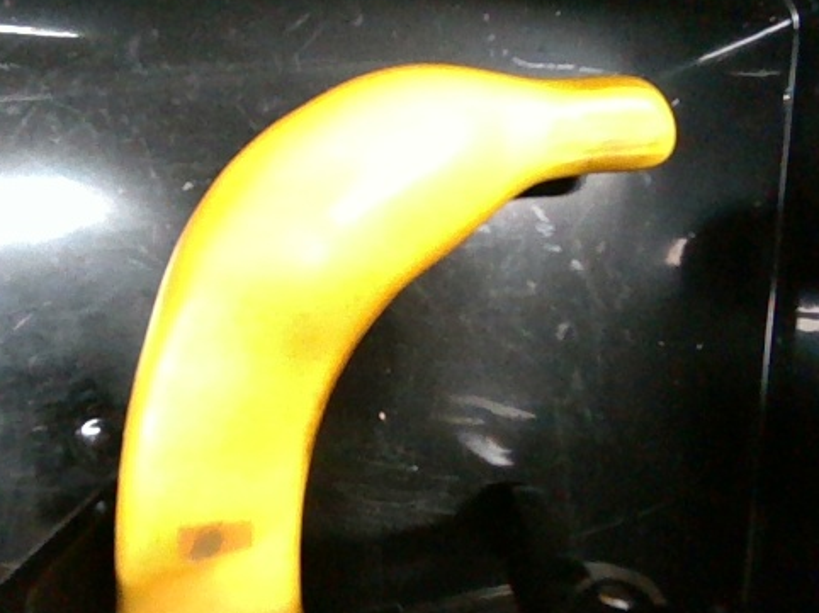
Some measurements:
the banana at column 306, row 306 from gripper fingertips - 8.4 cm
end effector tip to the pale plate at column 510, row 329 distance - Not found
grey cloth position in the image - Not in frame
